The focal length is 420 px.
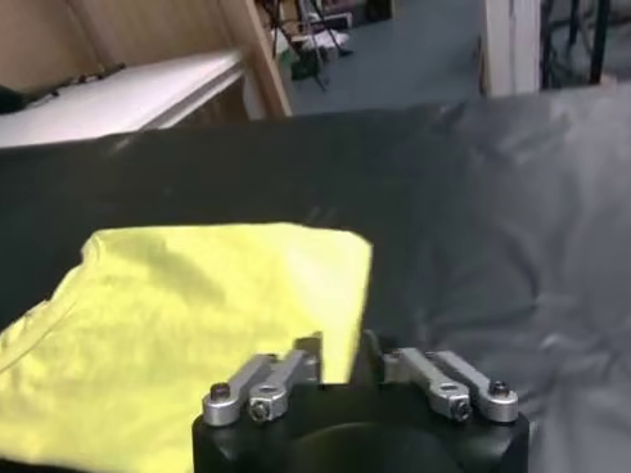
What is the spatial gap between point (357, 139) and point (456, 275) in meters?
0.235

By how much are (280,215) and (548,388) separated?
26.0cm

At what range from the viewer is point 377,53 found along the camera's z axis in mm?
3524

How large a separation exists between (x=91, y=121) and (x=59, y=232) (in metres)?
0.584

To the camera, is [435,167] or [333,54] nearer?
[435,167]

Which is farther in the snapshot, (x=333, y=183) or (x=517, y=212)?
(x=333, y=183)

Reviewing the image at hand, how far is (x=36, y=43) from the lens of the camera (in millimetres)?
1869

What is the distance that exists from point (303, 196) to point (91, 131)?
2.402 ft

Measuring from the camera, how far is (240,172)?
19.36 inches

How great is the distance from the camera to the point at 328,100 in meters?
3.009

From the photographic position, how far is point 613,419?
173mm

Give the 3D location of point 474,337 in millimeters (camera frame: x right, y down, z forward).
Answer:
(87, 55, 227)

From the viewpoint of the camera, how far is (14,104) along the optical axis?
1378mm

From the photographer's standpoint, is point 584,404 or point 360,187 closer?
point 584,404

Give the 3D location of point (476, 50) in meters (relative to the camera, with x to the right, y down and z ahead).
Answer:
(1.098, -1.265, 2.866)

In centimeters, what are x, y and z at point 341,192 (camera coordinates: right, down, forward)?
(2.4, -4.0, 38.8)

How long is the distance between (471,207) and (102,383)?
274 mm

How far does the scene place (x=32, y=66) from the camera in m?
1.876

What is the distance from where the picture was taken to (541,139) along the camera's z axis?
34.6 cm

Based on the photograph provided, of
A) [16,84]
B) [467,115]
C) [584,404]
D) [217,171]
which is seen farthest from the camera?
[16,84]

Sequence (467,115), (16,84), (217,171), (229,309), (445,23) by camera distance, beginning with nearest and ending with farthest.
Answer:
(229,309), (467,115), (217,171), (16,84), (445,23)

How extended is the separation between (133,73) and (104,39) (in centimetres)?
34.0

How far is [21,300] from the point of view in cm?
43.0
